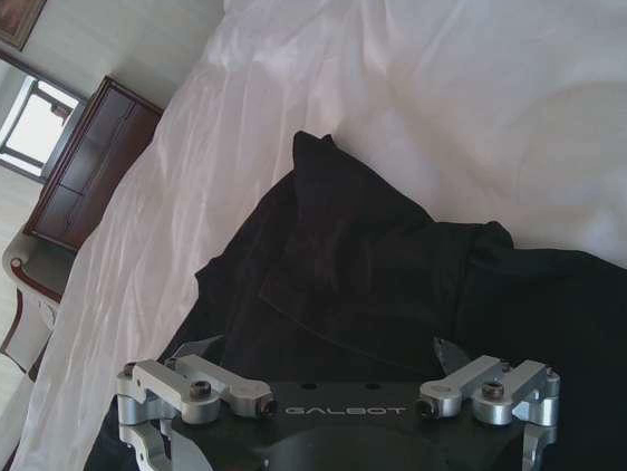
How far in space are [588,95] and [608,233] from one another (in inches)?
2.92

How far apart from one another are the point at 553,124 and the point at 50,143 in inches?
139.16

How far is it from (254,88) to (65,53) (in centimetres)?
299.5

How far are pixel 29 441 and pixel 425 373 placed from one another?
80.2 centimetres

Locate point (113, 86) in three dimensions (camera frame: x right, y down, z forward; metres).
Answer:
(-1.248, -0.929, 2.714)

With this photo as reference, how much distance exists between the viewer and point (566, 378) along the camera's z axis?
0.163 metres

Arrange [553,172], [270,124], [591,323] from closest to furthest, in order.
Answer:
[591,323] < [553,172] < [270,124]

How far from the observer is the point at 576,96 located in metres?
0.214

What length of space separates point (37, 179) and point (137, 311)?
3.074 m

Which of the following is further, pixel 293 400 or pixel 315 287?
pixel 315 287

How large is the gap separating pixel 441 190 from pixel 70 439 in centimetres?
65.7

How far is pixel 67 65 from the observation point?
2.983 metres

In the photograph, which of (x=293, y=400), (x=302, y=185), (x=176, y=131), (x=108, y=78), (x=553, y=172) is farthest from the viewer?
(x=108, y=78)

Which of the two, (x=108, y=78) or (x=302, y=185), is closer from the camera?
(x=302, y=185)

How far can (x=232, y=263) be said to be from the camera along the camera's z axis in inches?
16.89

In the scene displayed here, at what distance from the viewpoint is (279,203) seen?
0.406 m

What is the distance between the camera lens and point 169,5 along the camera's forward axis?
121.41 inches

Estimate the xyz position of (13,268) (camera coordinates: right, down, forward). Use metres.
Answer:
(-1.818, 0.200, 2.611)

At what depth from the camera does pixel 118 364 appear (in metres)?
0.577

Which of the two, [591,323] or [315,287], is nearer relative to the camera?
[591,323]

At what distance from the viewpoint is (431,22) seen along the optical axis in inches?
12.72

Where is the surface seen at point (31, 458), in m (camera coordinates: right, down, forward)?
(-0.444, 0.352, 0.672)

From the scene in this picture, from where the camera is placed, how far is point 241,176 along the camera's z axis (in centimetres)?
53.5
